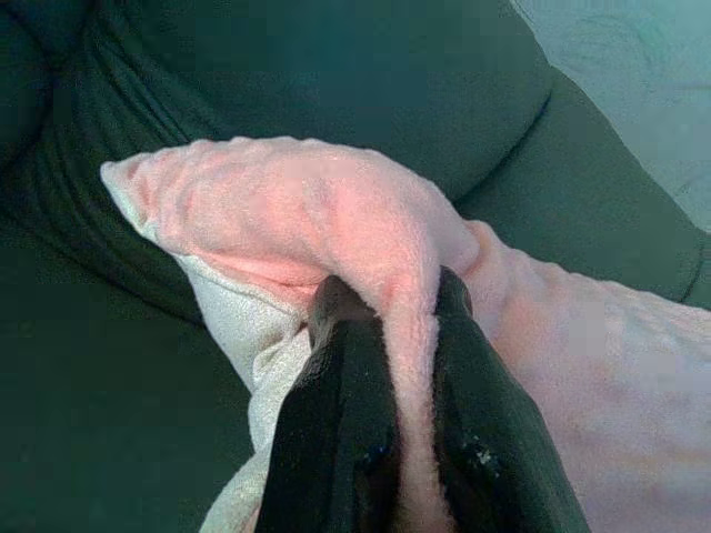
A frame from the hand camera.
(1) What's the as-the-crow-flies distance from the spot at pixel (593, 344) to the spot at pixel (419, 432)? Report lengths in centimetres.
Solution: 7.5
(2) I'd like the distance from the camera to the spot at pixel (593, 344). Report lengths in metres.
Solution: 0.117
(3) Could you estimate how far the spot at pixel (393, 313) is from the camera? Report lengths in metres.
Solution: 0.071
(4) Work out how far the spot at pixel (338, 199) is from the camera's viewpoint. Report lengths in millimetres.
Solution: 95
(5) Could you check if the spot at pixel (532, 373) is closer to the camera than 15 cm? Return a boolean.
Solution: true
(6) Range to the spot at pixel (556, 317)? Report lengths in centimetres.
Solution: 12.1
